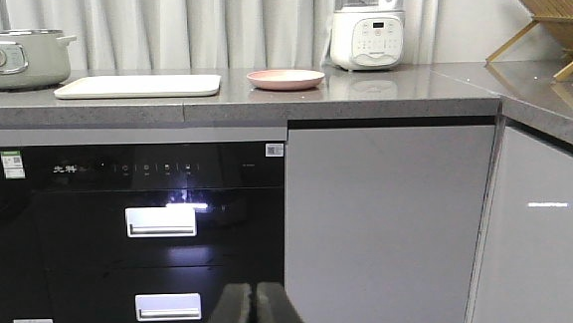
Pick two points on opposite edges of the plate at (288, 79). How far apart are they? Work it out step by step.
Actual span ≈ 18.1 cm
Opposite edges: (249, 79), (321, 79)
Apparent span = 321 - 249 = 72 px
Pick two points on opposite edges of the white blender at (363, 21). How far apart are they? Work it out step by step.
Actual span ≈ 19.6 cm
Opposite edges: (333, 21), (404, 21)
Apparent span = 404 - 333 = 71 px
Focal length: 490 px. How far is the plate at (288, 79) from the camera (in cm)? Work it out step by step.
Distance from the camera = focal length · actual span / apparent span = 490 · 18.1 / 72 = 123.2 cm
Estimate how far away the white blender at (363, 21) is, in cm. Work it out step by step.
Distance from the camera = focal length · actual span / apparent span = 490 · 19.6 / 71 = 135.3 cm
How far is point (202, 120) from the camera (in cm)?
106.2
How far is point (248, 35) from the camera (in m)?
1.619
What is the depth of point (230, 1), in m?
1.590
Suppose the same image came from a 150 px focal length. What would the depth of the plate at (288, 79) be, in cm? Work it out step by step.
Distance from the camera = focal length · actual span / apparent span = 150 · 18.1 / 72 = 37.7 cm
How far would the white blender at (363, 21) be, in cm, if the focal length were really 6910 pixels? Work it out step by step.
Distance from the camera = focal length · actual span / apparent span = 6910 · 19.6 / 71 = 1907.5 cm
